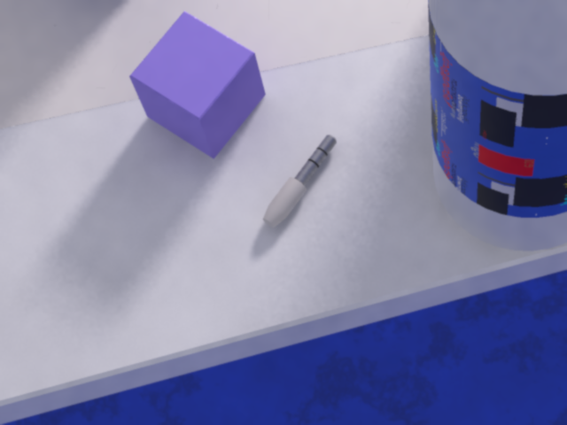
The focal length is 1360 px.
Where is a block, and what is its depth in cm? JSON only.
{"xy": [198, 84], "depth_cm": 64.9}
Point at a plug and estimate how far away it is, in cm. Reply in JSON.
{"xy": [297, 184], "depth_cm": 65.9}
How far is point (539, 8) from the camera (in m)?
0.448
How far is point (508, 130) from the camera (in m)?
0.534
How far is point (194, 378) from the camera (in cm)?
155.9
